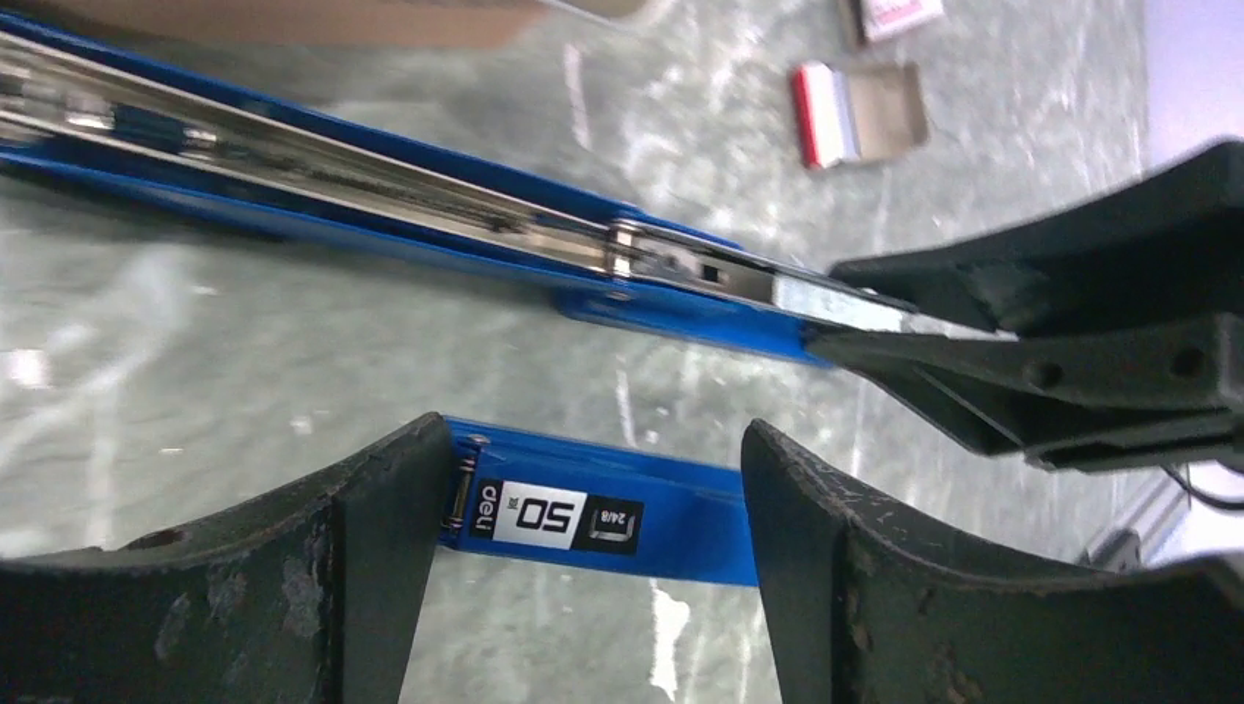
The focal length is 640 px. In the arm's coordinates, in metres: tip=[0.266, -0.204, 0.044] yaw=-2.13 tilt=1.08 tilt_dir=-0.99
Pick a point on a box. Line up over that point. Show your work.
Box: pixel (857, 103)
Going straight down, the gripper lands at: (516, 421)
Offset right in the picture ~ 0.161 m
Offset up in the picture ~ 0.134 m
Picture right, in the arm's axes = (cos(yaw), sin(yaw)) = (cos(-2.13), sin(-2.13)) = (-0.531, -0.848)
Picture up, in the arm's axes = (-sin(yaw), cos(yaw)) = (0.848, -0.531)
Move = offset right * picture right + offset up * picture up = 0.161 * (-0.531, -0.848) + 0.134 * (0.848, -0.531) = (0.028, -0.208) m
Target = tip + move = (0.266, -0.204) + (0.028, -0.208) = (0.294, -0.412) m
Distance to move = sqrt(0.028**2 + (-0.208)**2) = 0.210 m
Lined up to begin with (within 0.02 m)? 0.210 >= 0.02, so no
